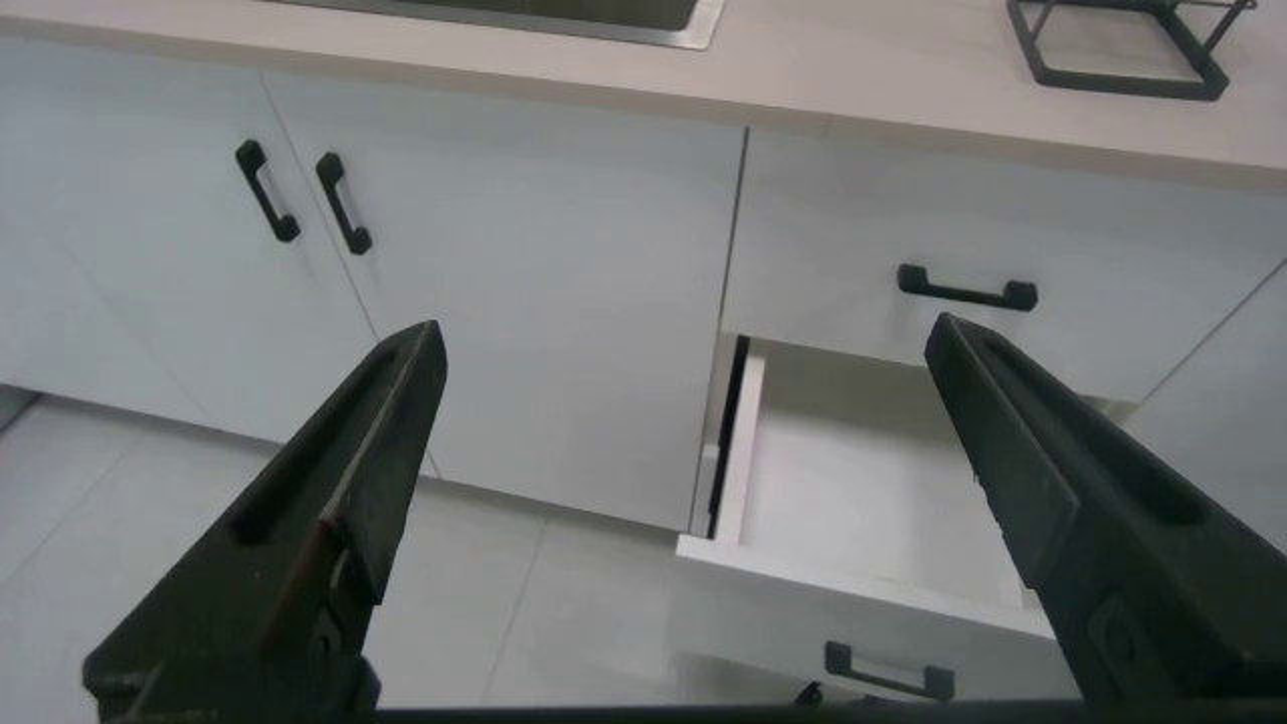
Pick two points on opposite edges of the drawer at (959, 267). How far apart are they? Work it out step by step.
Real span ≈ 36.8 cm
Opposite edges: (736, 238), (1236, 303)
Span in the image = √((1236 − 736)² + (303 − 238)²) = 504 px
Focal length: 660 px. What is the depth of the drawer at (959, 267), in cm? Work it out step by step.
Distance = focal length × real span ÷ span in the image = 660 × 36.8 ÷ 504 = 48.2 cm
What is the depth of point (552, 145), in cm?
50.2
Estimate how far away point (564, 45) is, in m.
0.481
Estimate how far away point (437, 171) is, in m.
0.547
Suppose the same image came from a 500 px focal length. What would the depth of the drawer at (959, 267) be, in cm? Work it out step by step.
Distance = focal length × real span ÷ span in the image = 500 × 36.8 ÷ 504 = 36.5 cm
